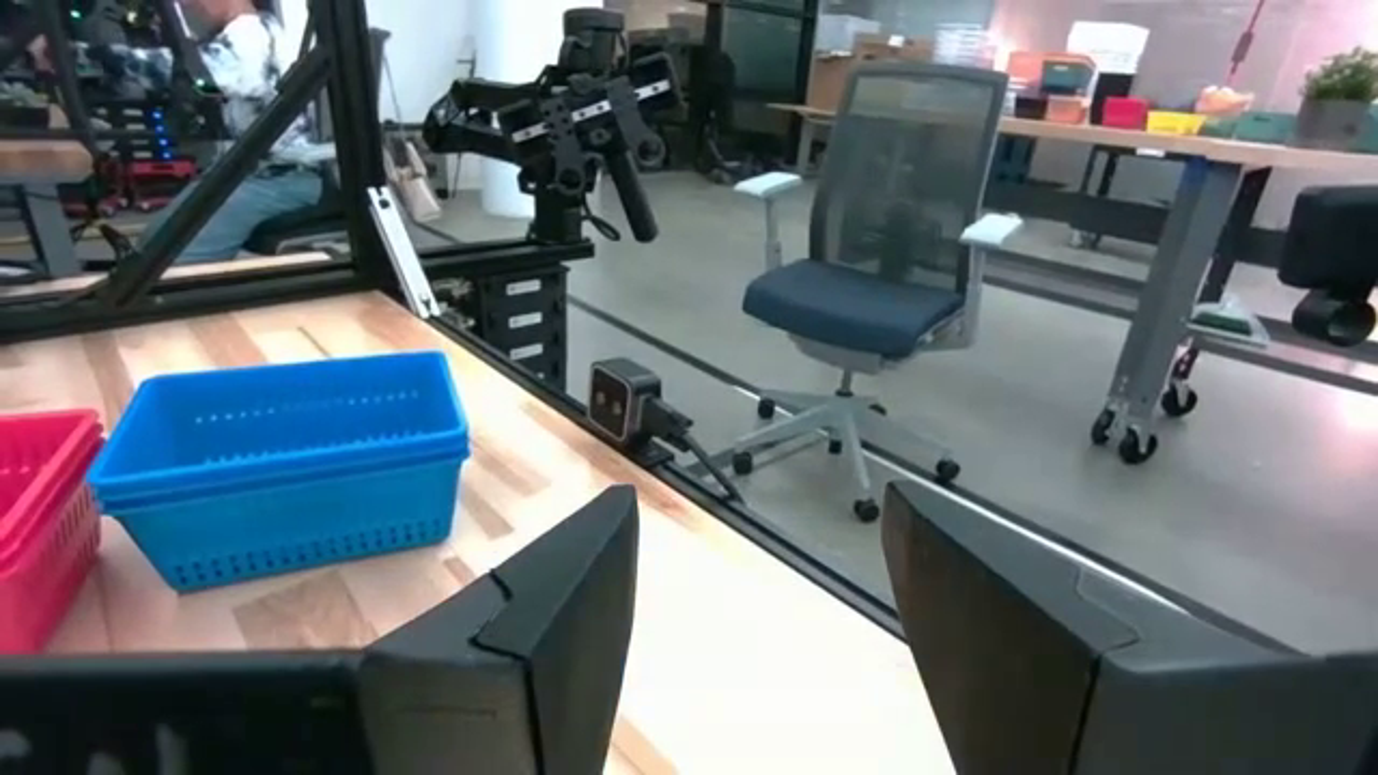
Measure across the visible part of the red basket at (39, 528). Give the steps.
True size ≈ 10.6 cm
Edges: (51, 412), (51, 638)
Apparent size = 638 - 412 = 226 px
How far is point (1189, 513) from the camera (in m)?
1.792
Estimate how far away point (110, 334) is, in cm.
58.4
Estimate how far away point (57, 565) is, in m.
0.296
